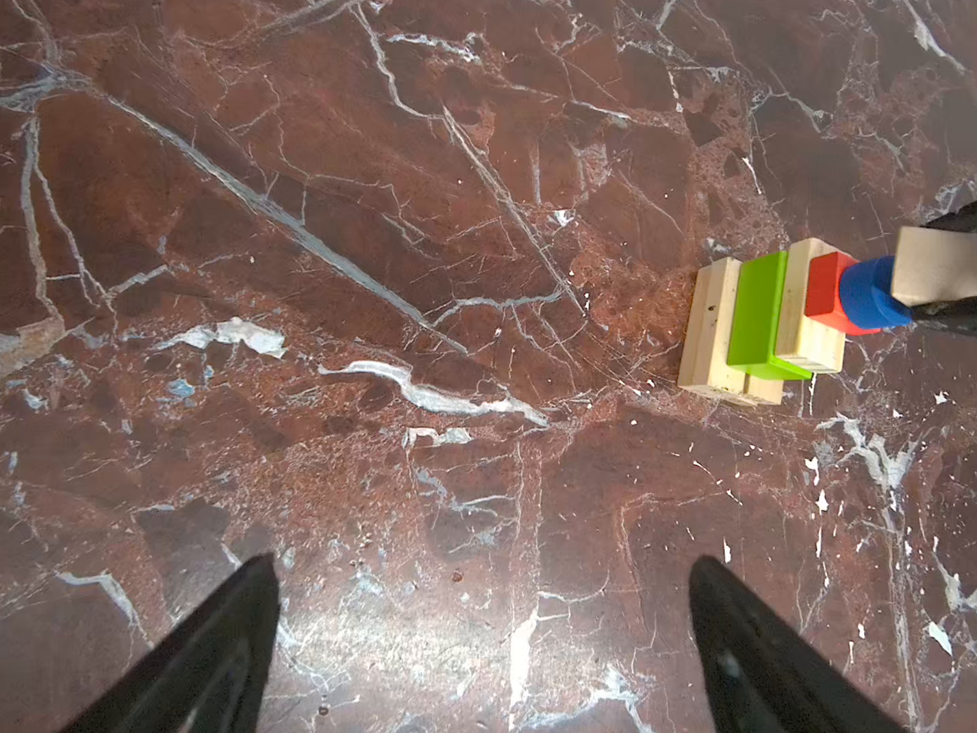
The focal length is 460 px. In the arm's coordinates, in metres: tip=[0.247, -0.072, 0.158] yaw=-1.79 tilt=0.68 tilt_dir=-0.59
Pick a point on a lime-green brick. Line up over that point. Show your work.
Lime-green brick: at (753, 337)
Where the gripper would land: (399, 479)
Offset right in the image ~ 0.186 m
Offset up in the image ~ 0.068 m
Image right, in the arm's axes = (cos(yaw), sin(yaw)) = (cos(-1.79), sin(-1.79)) = (-0.217, -0.976)
Image up, in the arm's axes = (-sin(yaw), cos(yaw)) = (0.976, -0.217)
Move = offset right * image right + offset up * image up = 0.186 * (-0.217, -0.976) + 0.068 * (0.976, -0.217) = (0.026, -0.196) m
Target = tip + move = (0.247, -0.072) + (0.026, -0.196) = (0.273, -0.268) m
Distance to move = sqrt(0.026**2 + (-0.196)**2) = 0.198 m
Lined up to begin with (within 0.02 m)? 0.198 >= 0.02, so no
